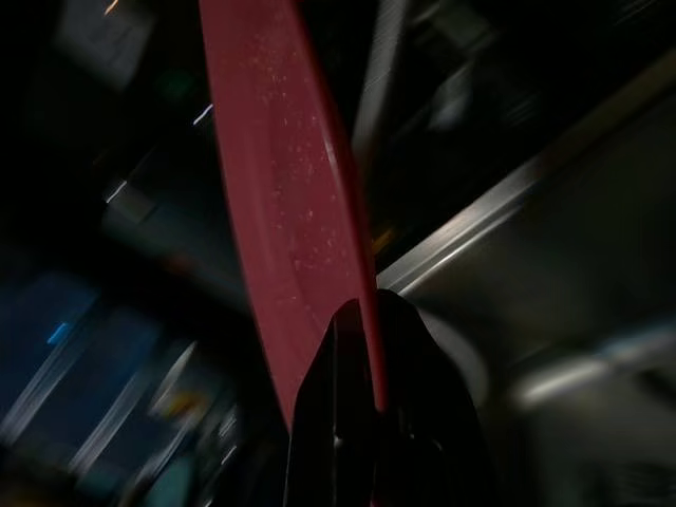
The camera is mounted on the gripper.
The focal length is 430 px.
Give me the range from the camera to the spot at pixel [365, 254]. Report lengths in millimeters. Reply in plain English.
70mm from the camera.
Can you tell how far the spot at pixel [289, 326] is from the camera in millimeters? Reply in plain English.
198mm.
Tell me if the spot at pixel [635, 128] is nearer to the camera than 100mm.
No
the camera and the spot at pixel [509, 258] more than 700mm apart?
No
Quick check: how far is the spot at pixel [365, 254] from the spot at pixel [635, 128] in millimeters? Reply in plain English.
Just about 329mm.
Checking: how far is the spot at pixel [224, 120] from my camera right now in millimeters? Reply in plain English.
216mm or so.
